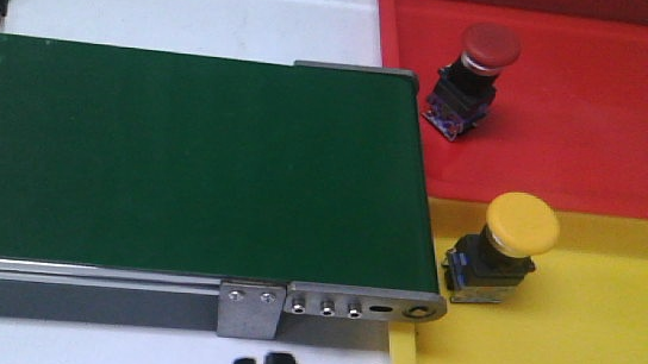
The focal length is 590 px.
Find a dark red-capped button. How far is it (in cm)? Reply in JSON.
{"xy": [493, 44], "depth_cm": 37.3}
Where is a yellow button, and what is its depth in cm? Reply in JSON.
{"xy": [522, 223], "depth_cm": 30.6}
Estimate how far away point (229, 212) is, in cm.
30.1
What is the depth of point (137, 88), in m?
0.336
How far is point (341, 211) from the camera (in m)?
0.309
